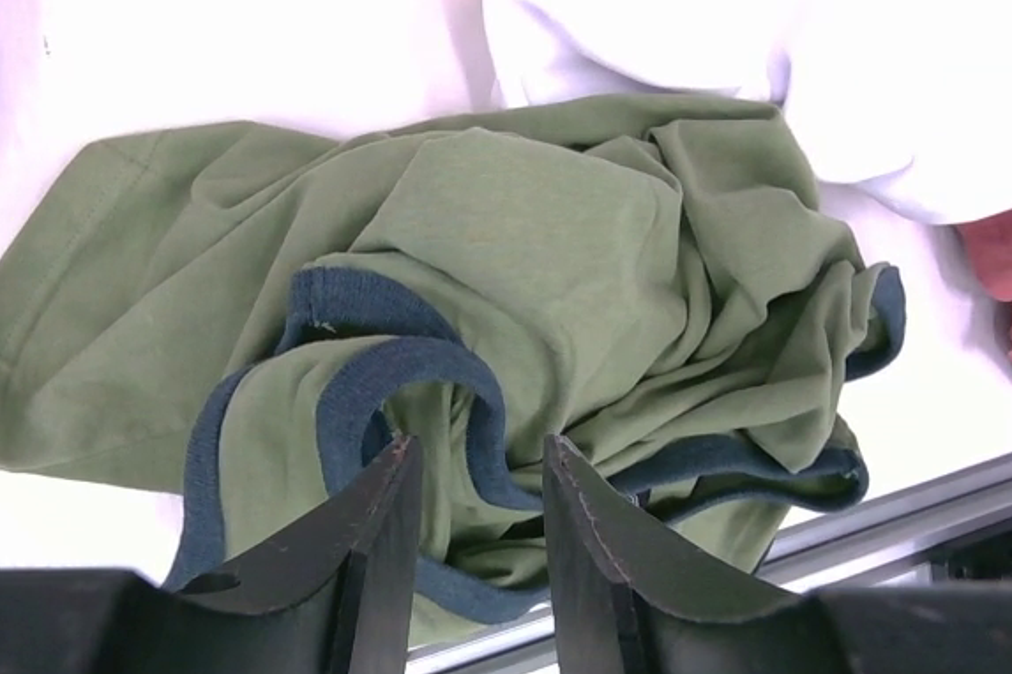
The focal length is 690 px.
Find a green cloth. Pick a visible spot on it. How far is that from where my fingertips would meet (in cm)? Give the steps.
Where the fingertips would meet: pixel (479, 451), depth: about 14.9 cm
Green cloth: pixel (629, 254), depth: about 23.4 cm
Forward = object depth - fingertip depth = 23.4 - 14.9 = 8.5 cm
Right of the fingertips: about 5.1 cm
Down from the fingertips: about -5.6 cm
Distance = sqrt(forward^2 + right^2 + down^2) = sqrt(8.5^2 + 5.1^2 + (-5.6)^2) = 11.4 cm
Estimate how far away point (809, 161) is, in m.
0.277
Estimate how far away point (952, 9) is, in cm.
25.0
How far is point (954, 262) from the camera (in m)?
0.382
